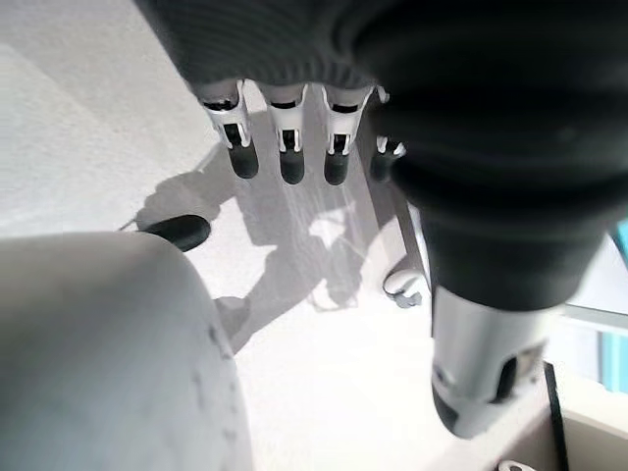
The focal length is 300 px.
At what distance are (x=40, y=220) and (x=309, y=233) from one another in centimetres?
51.5

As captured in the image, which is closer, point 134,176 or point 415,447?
point 134,176

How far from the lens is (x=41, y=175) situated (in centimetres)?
53.3

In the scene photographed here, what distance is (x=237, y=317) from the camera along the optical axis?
2.221 ft

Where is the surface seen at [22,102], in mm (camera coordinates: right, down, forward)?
(-489, -265, 518)

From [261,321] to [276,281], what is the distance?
0.099 m

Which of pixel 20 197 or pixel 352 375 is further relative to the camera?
pixel 352 375

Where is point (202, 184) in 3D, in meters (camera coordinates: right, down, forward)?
(-0.226, -0.157, 0.642)

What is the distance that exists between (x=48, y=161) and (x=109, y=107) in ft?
0.476

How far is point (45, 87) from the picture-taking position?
531 millimetres

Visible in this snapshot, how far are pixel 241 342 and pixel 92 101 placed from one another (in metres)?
0.552

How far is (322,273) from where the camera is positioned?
761 millimetres

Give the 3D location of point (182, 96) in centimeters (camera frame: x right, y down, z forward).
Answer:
(-25.9, -33.1, 62.2)

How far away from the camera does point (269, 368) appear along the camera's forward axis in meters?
0.709

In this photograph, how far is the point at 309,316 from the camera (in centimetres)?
74.9

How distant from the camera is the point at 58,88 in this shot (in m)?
0.539

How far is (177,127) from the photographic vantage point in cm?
62.0

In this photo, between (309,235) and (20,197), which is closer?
(20,197)

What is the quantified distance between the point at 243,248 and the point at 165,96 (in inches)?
13.35

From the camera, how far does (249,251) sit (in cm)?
68.5

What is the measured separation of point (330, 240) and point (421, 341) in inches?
16.95
